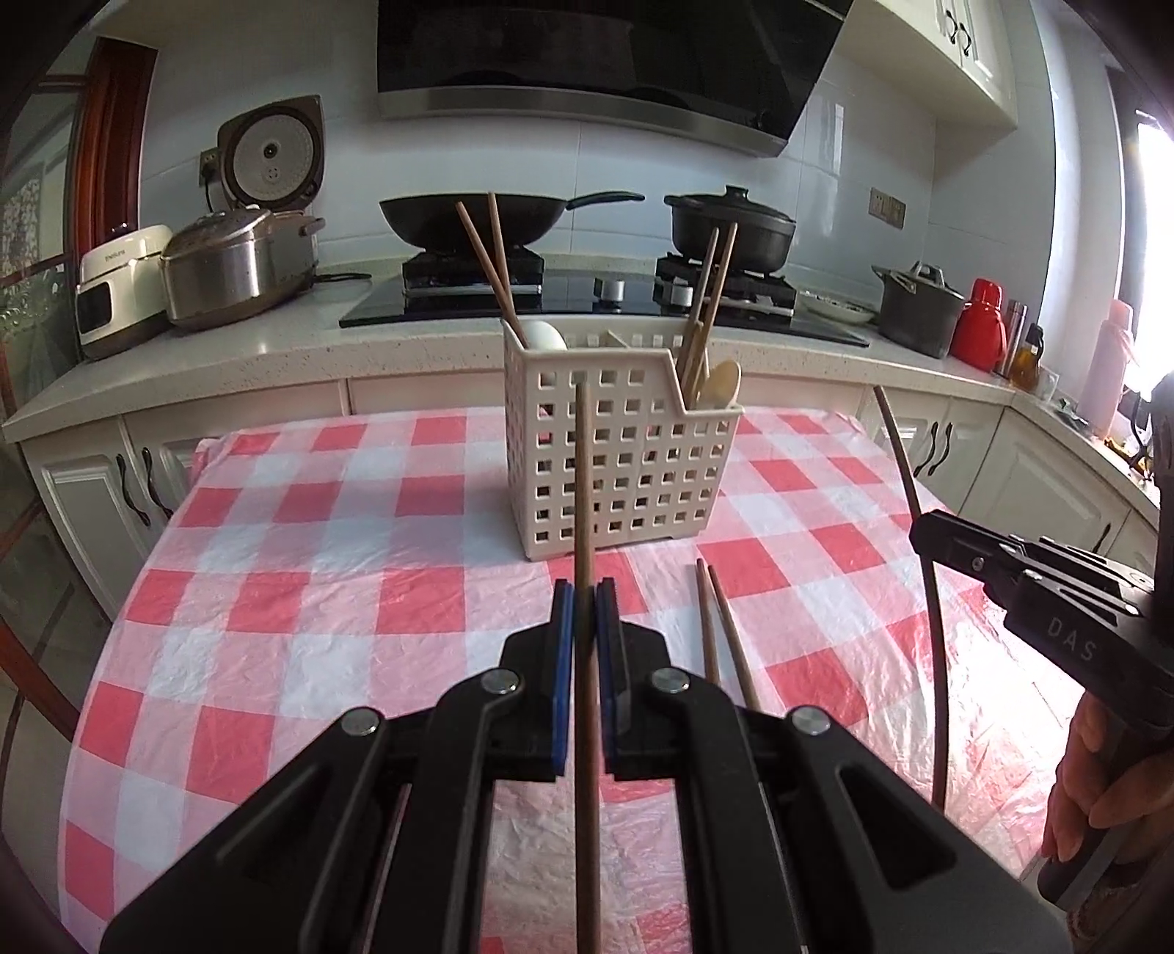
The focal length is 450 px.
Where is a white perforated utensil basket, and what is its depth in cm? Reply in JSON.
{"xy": [658, 455], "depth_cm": 28.7}
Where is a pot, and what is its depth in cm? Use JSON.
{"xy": [764, 230], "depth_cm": 63.3}
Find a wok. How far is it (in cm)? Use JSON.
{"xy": [425, 223], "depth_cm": 55.3}
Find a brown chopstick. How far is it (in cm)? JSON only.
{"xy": [585, 826], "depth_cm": 9.2}
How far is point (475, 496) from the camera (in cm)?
36.7
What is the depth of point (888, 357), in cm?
61.8
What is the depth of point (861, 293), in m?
1.16
